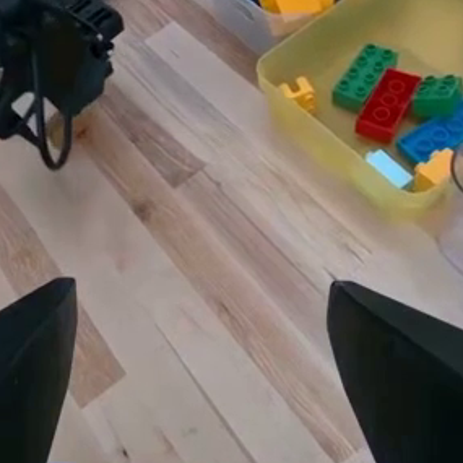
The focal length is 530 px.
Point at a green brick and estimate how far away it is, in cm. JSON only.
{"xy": [376, 59], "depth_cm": 48.9}
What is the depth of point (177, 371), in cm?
42.3
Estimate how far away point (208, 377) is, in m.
0.41
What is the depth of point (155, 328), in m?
0.44
